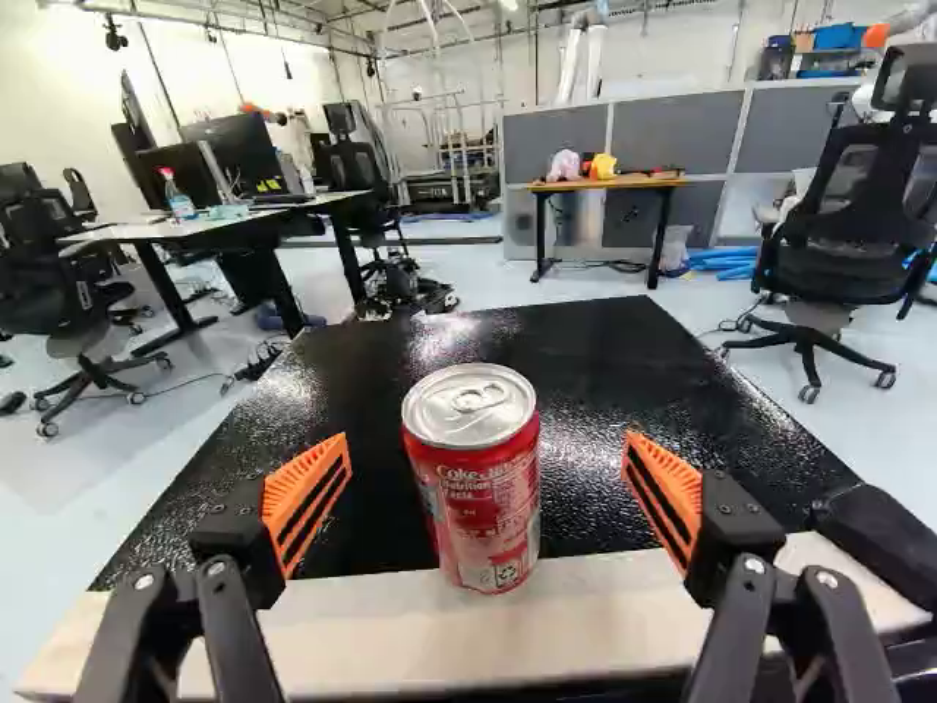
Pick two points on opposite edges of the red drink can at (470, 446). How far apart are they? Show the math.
Real size ≈ 11.1 cm
Opposite edges: (470, 363), (470, 589)
Size in pixels = 589 - 363 = 226 px
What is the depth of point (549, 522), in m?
0.209
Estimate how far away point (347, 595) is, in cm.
18.0
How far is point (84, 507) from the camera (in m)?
1.270
